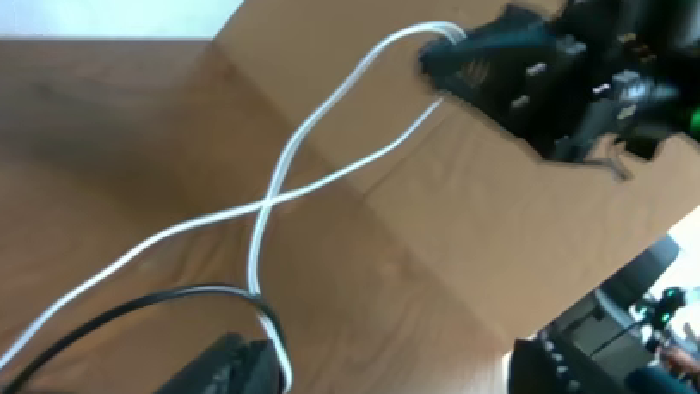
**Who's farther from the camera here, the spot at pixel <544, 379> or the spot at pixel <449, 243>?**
The spot at pixel <449, 243> sits farther back.

